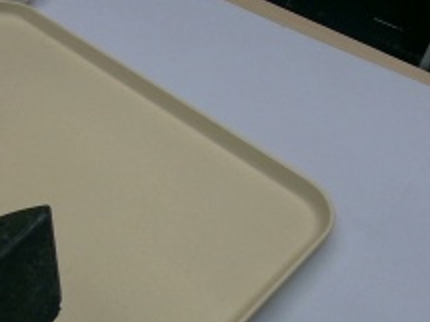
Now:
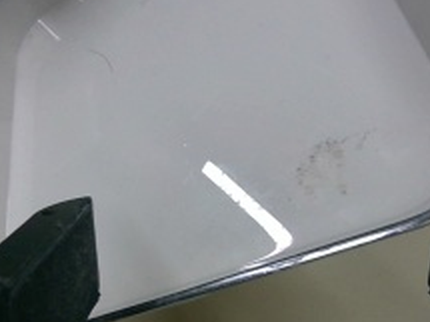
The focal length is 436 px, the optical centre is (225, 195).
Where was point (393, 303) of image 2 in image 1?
[111, 142]
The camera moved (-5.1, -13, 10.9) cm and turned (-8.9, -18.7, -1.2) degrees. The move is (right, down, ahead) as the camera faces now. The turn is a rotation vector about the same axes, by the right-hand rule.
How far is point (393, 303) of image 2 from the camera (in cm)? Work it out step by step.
Match in image 1: (111, 142)
Lens distortion: small
Corrected for the turn = (111, 142) rotated by (8.9, 18.7, 1.2) degrees = (257, 73)
Disparity in y = 73 − 303 = -230 px
Pixels from centre = 73 − 195 = -122 px
Depth = (focal length × move down − pixels from centre × move ahead) / disparity = (436 × (-13) − (-122) × 10.9) / (-230) = (-5668 − (-1329.8)) / (-230) = -4338.2 / (-230) = 18.9 cm
